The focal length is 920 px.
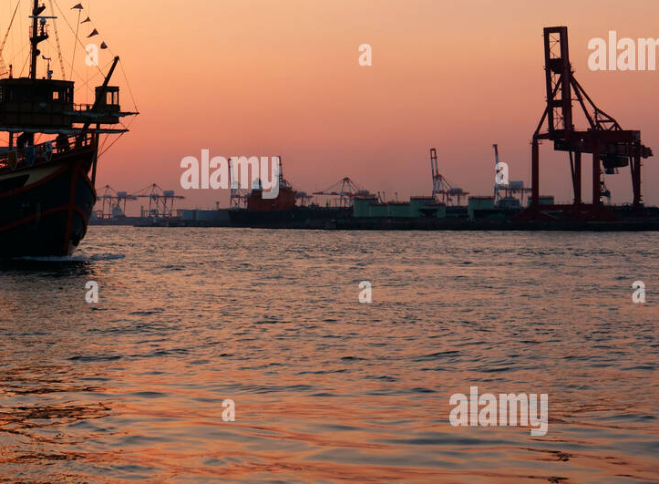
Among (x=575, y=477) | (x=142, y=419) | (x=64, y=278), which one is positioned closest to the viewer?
(x=575, y=477)

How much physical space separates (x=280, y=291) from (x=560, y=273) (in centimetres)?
2169

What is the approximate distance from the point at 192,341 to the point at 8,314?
9.42 m

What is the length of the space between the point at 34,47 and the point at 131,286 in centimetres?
3371

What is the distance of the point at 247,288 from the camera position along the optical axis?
1817 inches

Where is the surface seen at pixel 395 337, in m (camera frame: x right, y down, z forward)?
(1.77, 2.63, 25.68)

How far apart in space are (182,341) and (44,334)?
4.28 meters

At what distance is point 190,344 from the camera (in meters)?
23.5

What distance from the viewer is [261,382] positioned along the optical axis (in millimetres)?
17713

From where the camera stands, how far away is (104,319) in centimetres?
2969

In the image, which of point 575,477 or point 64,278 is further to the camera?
point 64,278

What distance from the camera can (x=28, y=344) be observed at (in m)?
22.9

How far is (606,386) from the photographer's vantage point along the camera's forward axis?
18047 mm

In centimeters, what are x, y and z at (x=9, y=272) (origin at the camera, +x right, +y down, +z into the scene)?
(-1849, 182, 5161)

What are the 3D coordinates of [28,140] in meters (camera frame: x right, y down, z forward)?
(-24.11, -8.11, 71.48)

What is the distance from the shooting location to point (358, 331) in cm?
2710

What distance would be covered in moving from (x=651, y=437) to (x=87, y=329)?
1756 cm

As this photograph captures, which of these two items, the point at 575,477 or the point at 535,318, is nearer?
the point at 575,477

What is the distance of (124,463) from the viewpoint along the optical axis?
10.8 metres

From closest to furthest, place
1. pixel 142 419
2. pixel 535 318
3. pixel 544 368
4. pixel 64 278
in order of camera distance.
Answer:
1. pixel 142 419
2. pixel 544 368
3. pixel 535 318
4. pixel 64 278

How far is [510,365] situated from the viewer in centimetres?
2074

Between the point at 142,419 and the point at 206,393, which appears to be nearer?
the point at 142,419

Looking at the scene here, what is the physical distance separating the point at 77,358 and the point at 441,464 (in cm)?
1160
